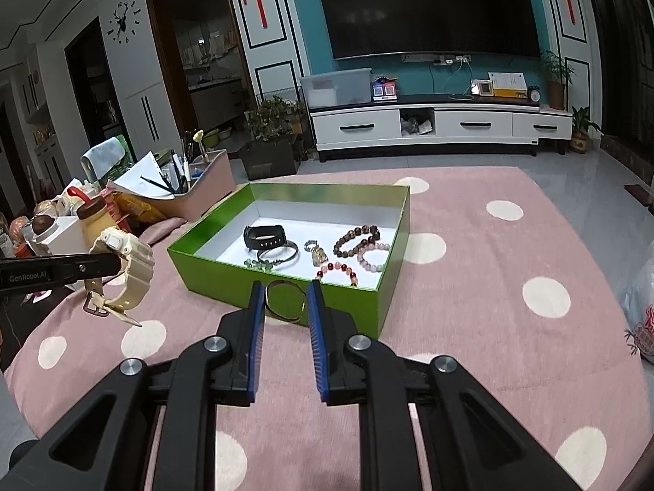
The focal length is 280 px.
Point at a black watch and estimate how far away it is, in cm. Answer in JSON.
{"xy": [263, 236], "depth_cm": 43.5}
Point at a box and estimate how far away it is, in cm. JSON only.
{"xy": [347, 87], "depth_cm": 170.2}
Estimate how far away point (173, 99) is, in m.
2.51
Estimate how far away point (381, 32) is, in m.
1.64
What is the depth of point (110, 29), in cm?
219.7
